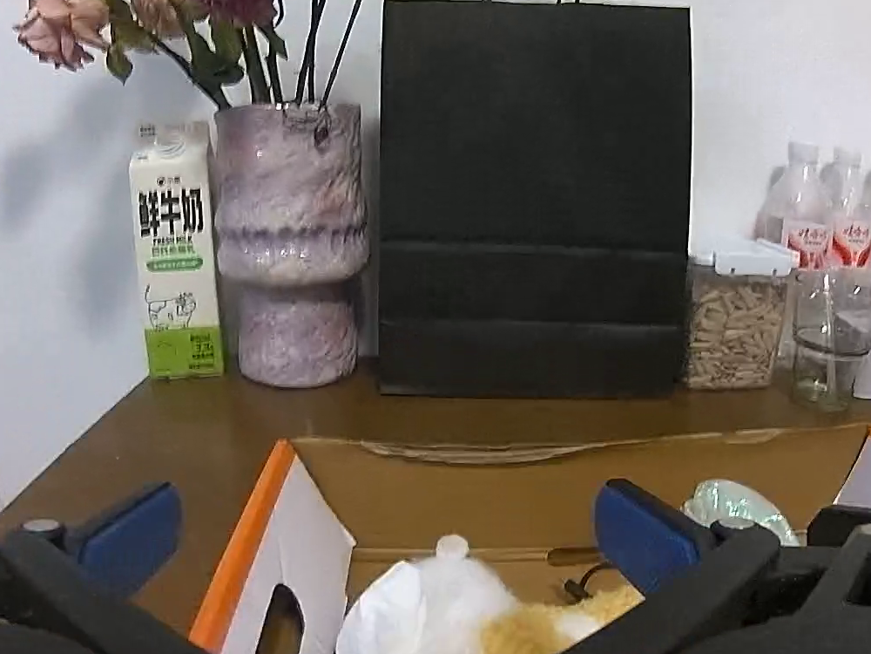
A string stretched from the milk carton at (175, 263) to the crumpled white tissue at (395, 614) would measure 431 millimeters.
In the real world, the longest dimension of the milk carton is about 233 millimeters.
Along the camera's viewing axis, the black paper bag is 500 millimeters out.
